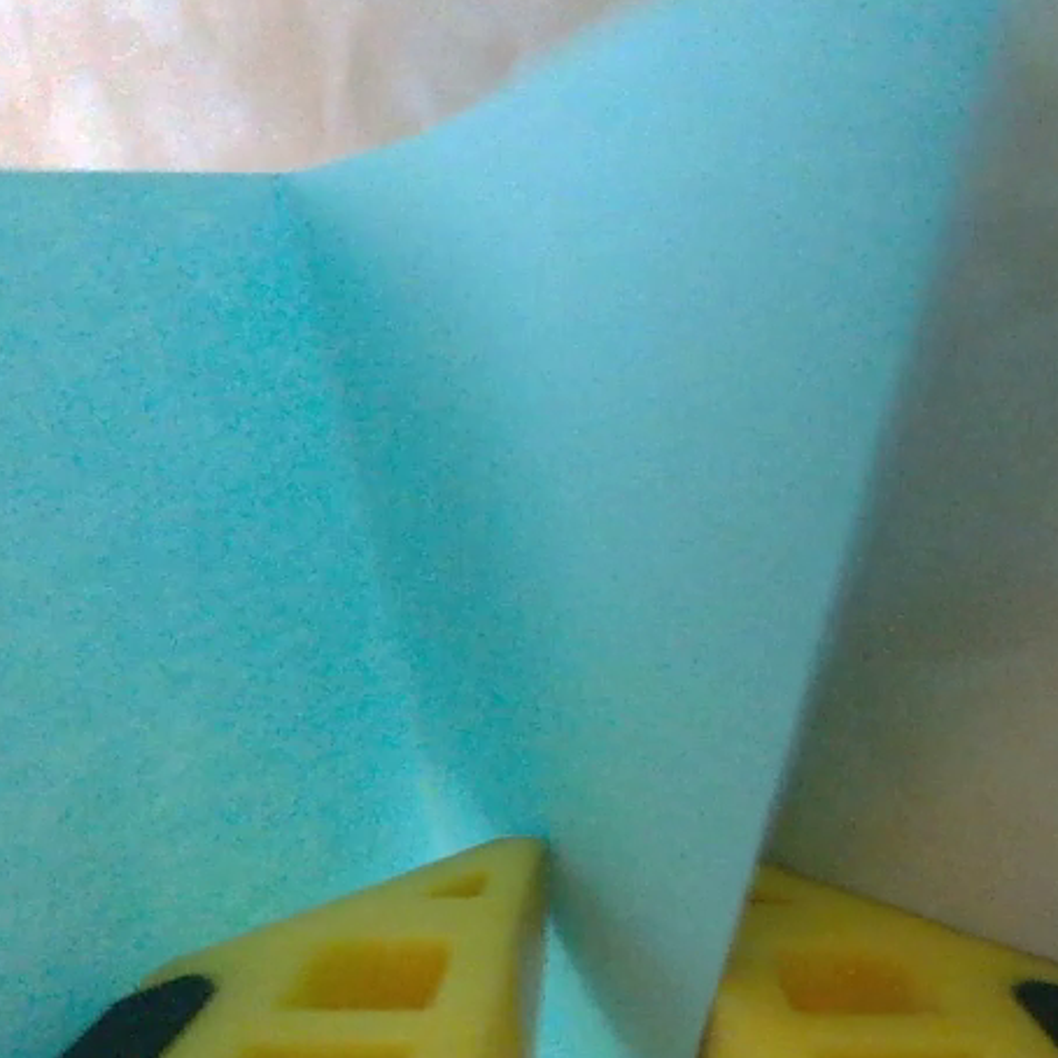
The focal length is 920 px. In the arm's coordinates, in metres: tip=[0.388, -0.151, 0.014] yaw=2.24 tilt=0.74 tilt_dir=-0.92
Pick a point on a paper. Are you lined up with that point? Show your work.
Paper: at (374, 511)
Spot straight below the gripper: (617, 887)
Error right in the image ≈ -0.030 m
Error up in the image ≈ 0.034 m
Image right, in the arm's axes = (cos(yaw), sin(yaw)) = (cos(2.24), sin(2.24)) = (-0.620, 0.784)
Image up, in the arm's axes = (-sin(yaw), cos(yaw)) = (-0.784, -0.620)
Move = error right · image right + error up · image up = -0.030 · (-0.620, 0.784) + 0.034 · (-0.784, -0.620) = (-0.008, -0.045) m
New position = tip + move = (0.388, -0.151) + (-0.008, -0.045) = (0.380, -0.196) m
Length of the move = √((-0.008)² + (-0.045)²) = 0.046 m
Lined up (within 0.02 m)? 0.046 ≥ 0.02, so no
